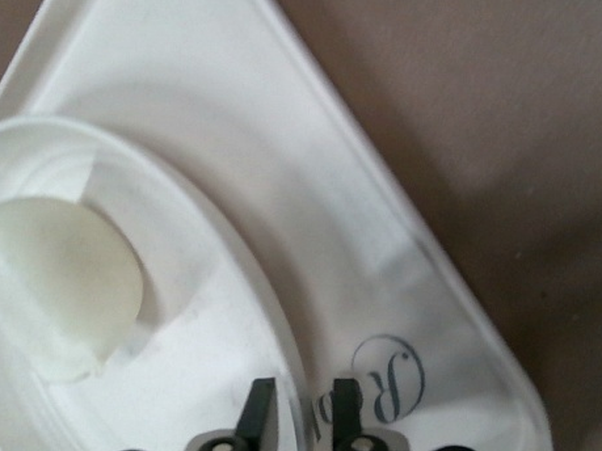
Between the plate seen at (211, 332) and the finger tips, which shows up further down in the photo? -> the finger tips
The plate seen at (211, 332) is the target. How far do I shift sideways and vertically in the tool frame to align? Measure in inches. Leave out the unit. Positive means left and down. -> (1.3, -0.8)
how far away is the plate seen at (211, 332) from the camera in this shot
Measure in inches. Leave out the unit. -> 6.9
